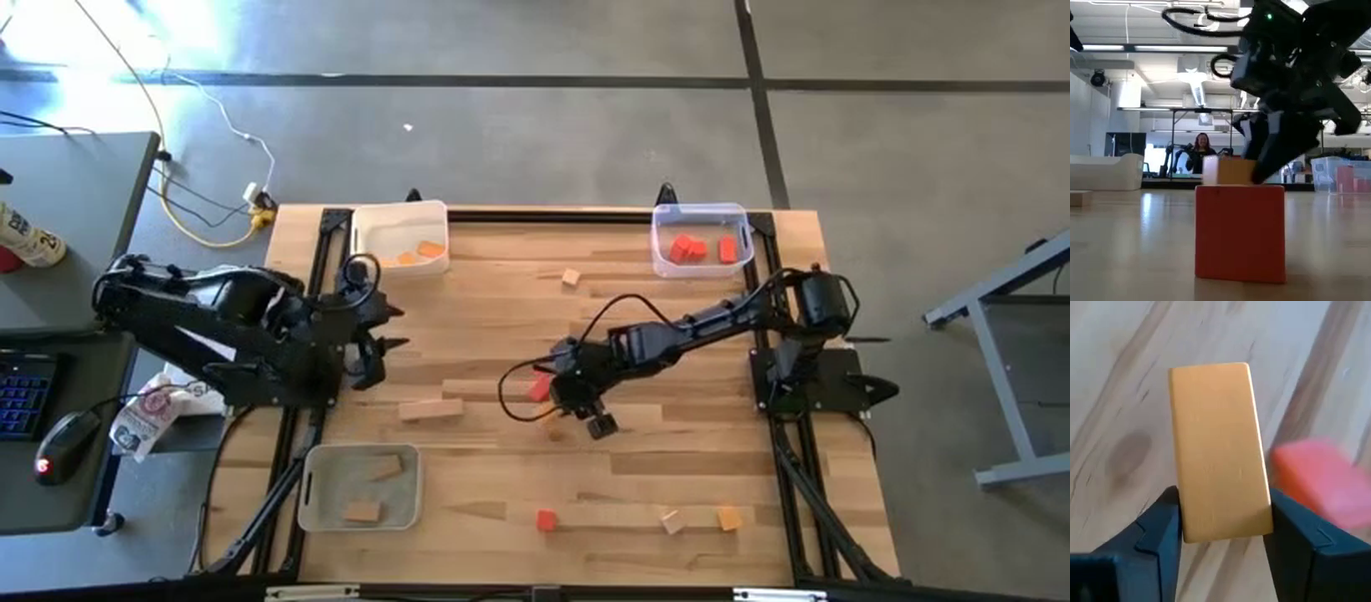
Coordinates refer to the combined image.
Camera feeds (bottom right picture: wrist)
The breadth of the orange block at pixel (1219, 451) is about 3 centimetres.
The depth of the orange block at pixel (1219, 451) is 9 centimetres.
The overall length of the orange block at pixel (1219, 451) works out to 6 centimetres.
